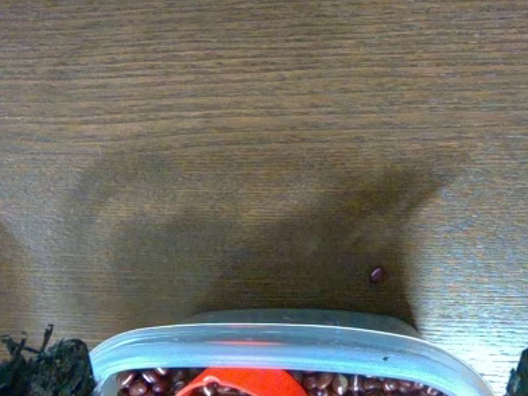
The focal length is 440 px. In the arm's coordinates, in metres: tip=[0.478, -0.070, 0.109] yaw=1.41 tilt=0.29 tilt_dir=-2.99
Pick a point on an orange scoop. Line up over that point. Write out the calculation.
Orange scoop: at (271, 384)
Spot straight below the gripper: (330, 243)
Gap right in the picture ≈ -0.018 m
Gap up in the picture ≈ -0.039 m
Picture right, in the arm's axes = (cos(yaw), sin(yaw)) = (cos(1.41), sin(1.41)) = (0.160, 0.987)
Picture up, in the arm's axes = (-sin(yaw), cos(yaw)) = (-0.987, 0.160)
Move = gap right * picture right + gap up * picture up = -0.018 * (0.160, 0.987) + (-0.039) * (-0.987, 0.160) = (0.036, -0.024) m
New position = tip + move = (0.478, -0.070) + (0.036, -0.024) = (0.514, -0.094) m
Distance to move = sqrt(0.036^2 + (-0.024)^2) = 0.043 m
Lined up before moving (within 0.02 m)? 0.043 >= 0.02, so no
